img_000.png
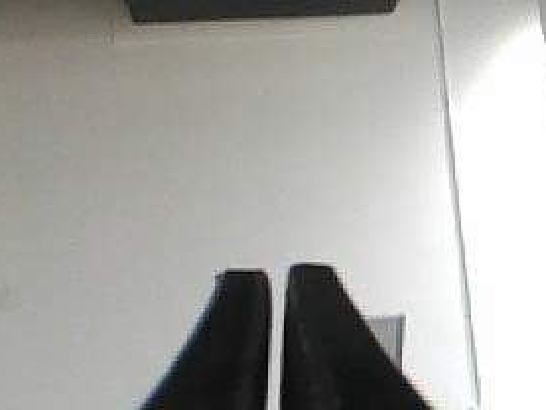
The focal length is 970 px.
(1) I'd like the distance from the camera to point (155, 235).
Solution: 3.05 metres
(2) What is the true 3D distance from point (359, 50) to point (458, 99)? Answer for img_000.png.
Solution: 0.36 metres
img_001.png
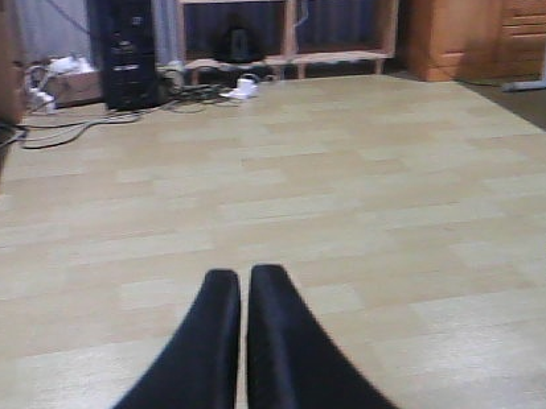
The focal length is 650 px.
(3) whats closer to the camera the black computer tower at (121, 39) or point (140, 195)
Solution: point (140, 195)
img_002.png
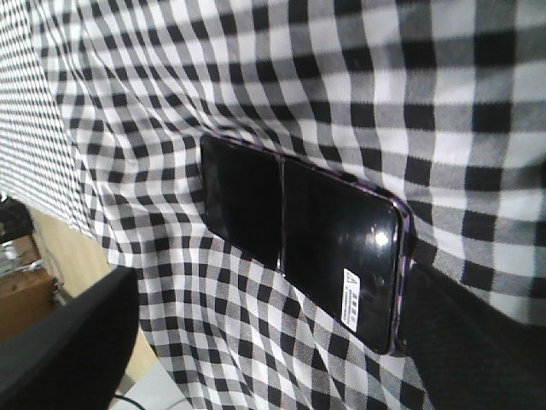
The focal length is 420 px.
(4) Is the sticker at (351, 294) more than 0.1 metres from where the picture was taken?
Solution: yes
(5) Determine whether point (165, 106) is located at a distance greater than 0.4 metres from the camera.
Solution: no
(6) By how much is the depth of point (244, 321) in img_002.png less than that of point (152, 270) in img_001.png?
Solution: 1.55 metres
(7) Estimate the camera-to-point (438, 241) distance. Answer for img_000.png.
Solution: 3.14 metres
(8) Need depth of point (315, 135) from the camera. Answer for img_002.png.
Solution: 0.19 metres
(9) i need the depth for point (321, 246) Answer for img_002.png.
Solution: 0.22 metres
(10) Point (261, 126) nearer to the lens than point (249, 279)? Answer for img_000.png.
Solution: no
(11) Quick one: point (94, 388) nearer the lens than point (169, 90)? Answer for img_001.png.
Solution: yes
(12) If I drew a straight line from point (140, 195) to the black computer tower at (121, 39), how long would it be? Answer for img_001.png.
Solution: 0.99 metres
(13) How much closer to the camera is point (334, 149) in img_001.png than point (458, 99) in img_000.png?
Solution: 0.54 metres
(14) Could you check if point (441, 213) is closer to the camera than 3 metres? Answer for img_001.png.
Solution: yes
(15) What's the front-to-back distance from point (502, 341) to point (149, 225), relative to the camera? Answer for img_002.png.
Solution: 0.25 metres
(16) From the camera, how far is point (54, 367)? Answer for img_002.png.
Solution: 0.08 metres
